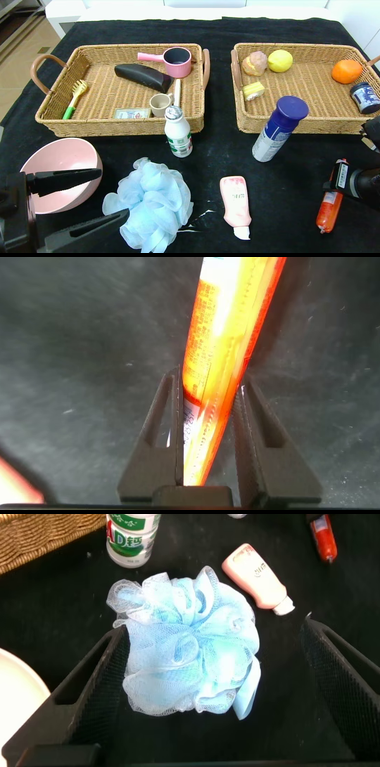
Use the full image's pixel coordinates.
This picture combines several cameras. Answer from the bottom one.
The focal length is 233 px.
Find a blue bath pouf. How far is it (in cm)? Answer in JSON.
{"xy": [190, 649], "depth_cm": 17.7}
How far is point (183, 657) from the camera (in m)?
0.175
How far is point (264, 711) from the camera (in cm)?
29.0
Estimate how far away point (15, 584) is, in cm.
23.1
